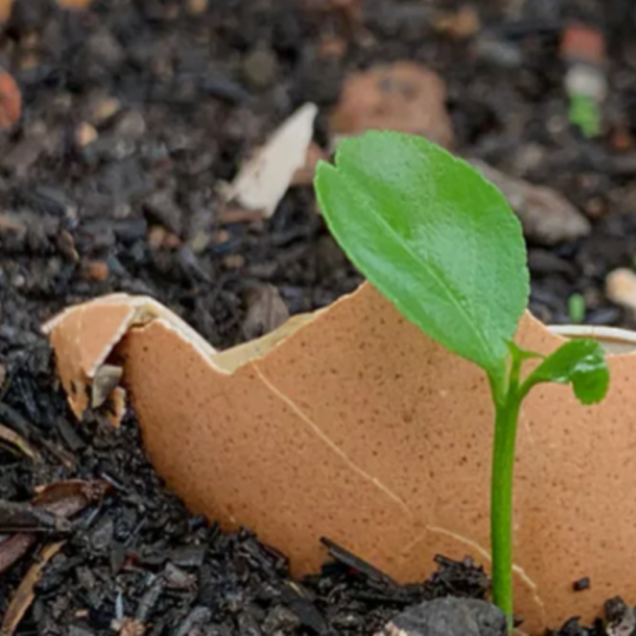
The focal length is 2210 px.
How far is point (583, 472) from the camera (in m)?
0.131
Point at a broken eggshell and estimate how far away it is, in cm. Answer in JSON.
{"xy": [429, 446], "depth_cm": 13.0}
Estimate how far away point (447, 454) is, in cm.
13.0
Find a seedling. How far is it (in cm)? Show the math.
Location: (452, 283)
Opposite edges: (375, 133), (509, 625)
Apparent size = √((509 - 375)² + (625 - 133)²) = 510 px
Physical size ≈ 2.8 cm
Depth = focal length · physical size / apparent size = 2210 · 2.8 / 510 = 12.1 cm
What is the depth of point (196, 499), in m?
0.137
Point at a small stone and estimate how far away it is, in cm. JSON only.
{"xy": [394, 102], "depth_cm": 19.7}
